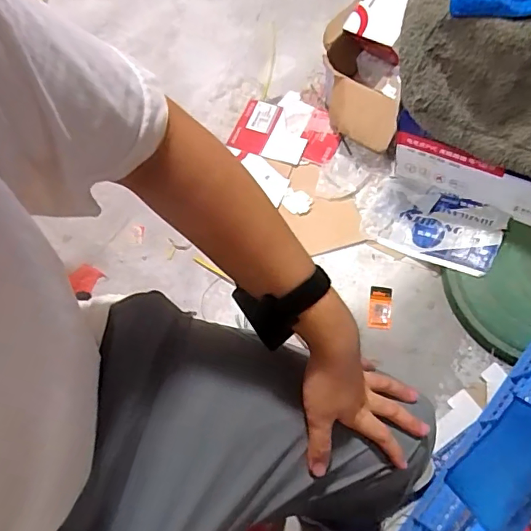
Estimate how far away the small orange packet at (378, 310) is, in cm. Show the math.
Opposite edges: (381, 286), (378, 329)
Actual span ~ 10.0 cm
Span in pixels = sqrt((381 - 378)**2 + (329 - 286)**2) = 43 px
Focal length ~ 490 px
Distance from the camera = focal length * actual span / span in pixels = 490 * 10.0 / 43 = 114.0 cm
